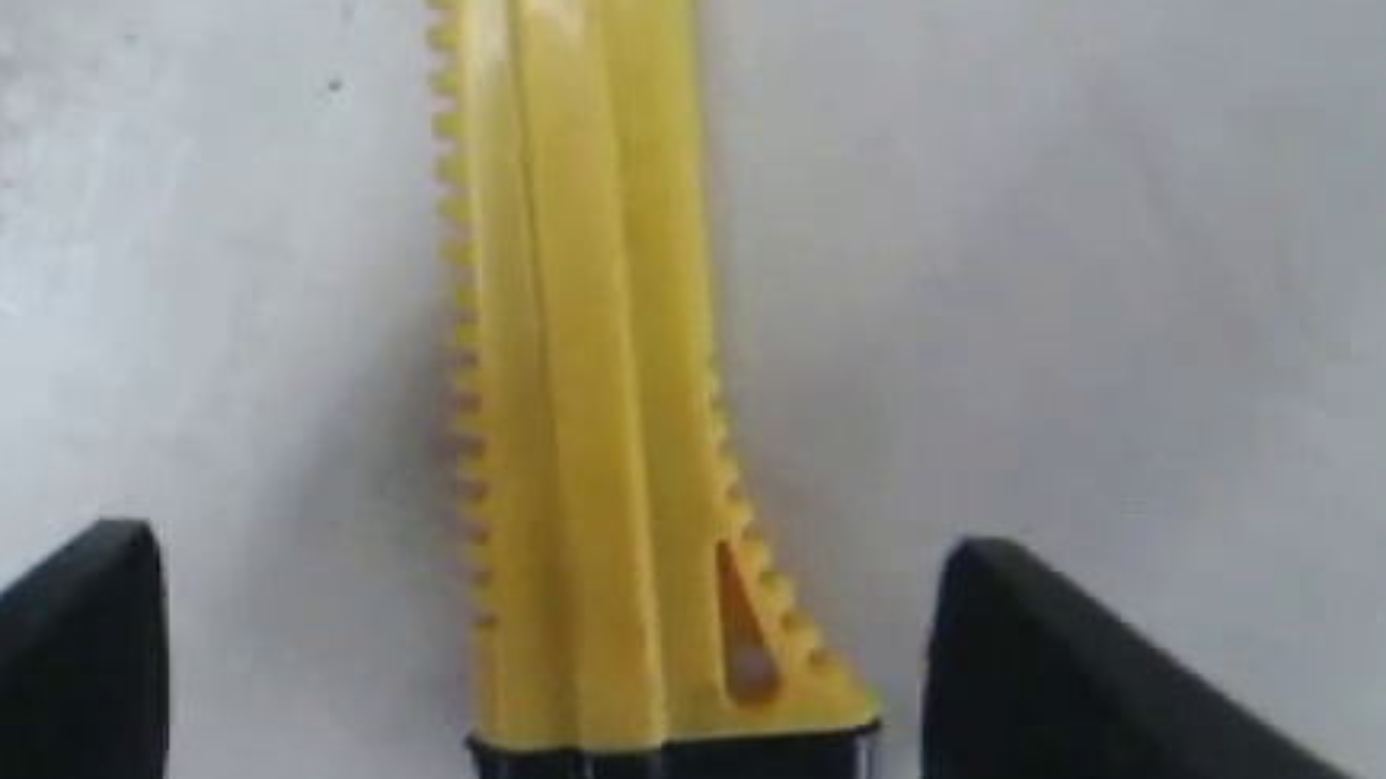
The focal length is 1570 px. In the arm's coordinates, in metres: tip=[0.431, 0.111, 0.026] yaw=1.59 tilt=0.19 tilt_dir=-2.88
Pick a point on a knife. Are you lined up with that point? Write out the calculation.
Knife: at (573, 189)
Going straight down, the gripper lands at: (530, 588)
Offset right in the picture ~ 0.003 m
Offset up in the picture ~ 0.036 m
Picture right, in the arm's axes = (cos(yaw), sin(yaw)) = (cos(1.59), sin(1.59)) = (-0.019, 1.000)
Picture up, in the arm's axes = (-sin(yaw), cos(yaw)) = (-1.000, -0.019)
Move = offset right * picture right + offset up * picture up = 0.003 * (-0.019, 1.000) + 0.036 * (-1.000, -0.019) = (-0.036, 0.002) m
Goal = tip + move = (0.431, 0.111) + (-0.036, 0.002) = (0.395, 0.113) m
Length of the move = sqrt((-0.036)**2 + 0.002**2) = 0.036 m
Lined up (within 0.02 m)? 0.036 >= 0.02, so no
